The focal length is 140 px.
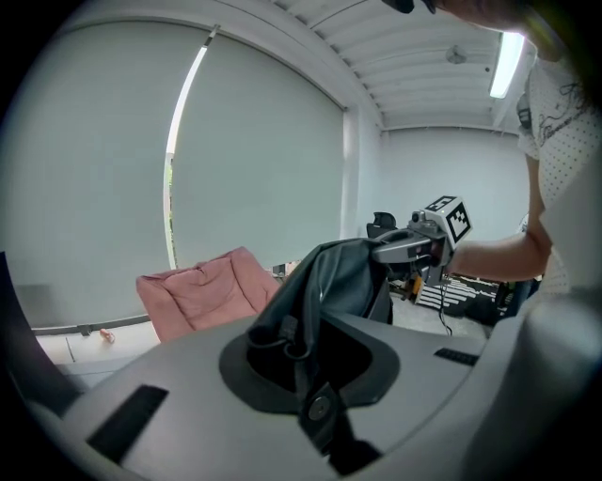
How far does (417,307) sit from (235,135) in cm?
267.8

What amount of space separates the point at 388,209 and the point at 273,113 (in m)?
2.366

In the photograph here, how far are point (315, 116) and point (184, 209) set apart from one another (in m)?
1.544

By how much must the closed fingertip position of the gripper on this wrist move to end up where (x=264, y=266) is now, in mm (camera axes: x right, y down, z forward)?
(-330, 175, 1066)

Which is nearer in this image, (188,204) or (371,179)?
(188,204)

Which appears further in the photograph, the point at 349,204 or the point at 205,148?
the point at 349,204

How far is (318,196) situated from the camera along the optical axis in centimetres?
149.8

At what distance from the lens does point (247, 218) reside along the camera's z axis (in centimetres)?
100.5

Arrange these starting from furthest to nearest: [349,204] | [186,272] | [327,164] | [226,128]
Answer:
[349,204], [327,164], [226,128], [186,272]

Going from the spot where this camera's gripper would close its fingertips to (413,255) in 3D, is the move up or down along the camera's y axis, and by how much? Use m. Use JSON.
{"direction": "up", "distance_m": 0.027}

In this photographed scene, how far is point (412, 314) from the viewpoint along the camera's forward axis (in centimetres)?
138.0

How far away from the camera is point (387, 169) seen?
7.356 ft

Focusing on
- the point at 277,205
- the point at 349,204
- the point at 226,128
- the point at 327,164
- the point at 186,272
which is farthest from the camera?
the point at 349,204

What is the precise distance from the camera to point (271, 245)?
1.190 meters

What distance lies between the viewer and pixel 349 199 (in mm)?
1806

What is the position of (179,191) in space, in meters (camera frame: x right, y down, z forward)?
(-0.726, -0.286, 0.657)

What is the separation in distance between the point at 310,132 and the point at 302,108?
0.883 feet

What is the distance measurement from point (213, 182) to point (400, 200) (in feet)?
8.925

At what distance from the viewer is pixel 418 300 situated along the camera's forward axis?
1.544 m

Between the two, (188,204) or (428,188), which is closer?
(188,204)

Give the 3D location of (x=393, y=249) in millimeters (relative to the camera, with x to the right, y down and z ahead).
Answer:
(145, 16, 203)

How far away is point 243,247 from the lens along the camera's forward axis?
89.7 centimetres

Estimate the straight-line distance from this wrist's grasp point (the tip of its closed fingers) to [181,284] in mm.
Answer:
676

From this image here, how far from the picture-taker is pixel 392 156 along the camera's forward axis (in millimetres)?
2124

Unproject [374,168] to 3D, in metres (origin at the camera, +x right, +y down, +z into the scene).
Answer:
(1.167, -1.151, 2.011)

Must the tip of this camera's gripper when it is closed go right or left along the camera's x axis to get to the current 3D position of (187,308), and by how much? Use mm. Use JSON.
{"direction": "left", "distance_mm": 512}
